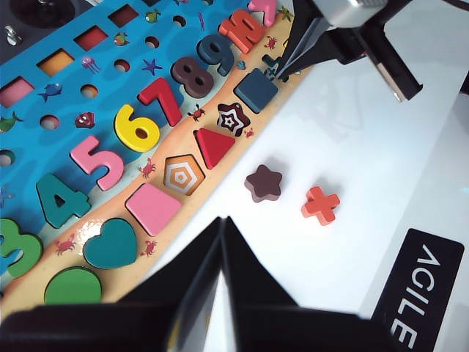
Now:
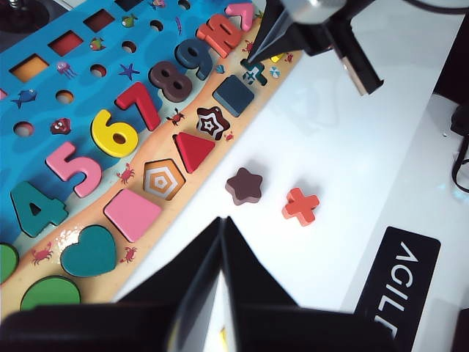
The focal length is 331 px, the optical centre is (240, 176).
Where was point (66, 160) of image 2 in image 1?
[89, 153]
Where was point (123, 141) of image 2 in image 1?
[145, 136]
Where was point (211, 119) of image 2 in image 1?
[231, 115]
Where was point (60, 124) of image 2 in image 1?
[84, 118]
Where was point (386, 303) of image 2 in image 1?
[406, 306]
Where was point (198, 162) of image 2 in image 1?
[218, 158]
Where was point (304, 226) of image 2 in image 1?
[324, 226]
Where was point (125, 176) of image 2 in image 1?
[147, 170]
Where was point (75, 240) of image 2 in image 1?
[98, 233]
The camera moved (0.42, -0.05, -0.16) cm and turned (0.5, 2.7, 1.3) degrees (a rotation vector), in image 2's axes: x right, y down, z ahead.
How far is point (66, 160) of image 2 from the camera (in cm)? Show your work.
In image 1: (89, 153)
Lens distortion: small
Without the rotation = (89, 153) rotated by (-0.5, -2.7, -1.3) degrees = (69, 159)
Parallax in x = 69 - 66 = 3 px, too small to triangulate
Depth by eye ~ 28.0 cm
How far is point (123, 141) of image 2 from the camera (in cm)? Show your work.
In image 1: (145, 136)
Lens distortion: small
Without the rotation = (145, 136) rotated by (-0.5, -2.7, -1.3) degrees = (127, 141)
Parallax in x = 127 - 123 = 4 px, too small to triangulate
Depth by eye ~ 30.4 cm
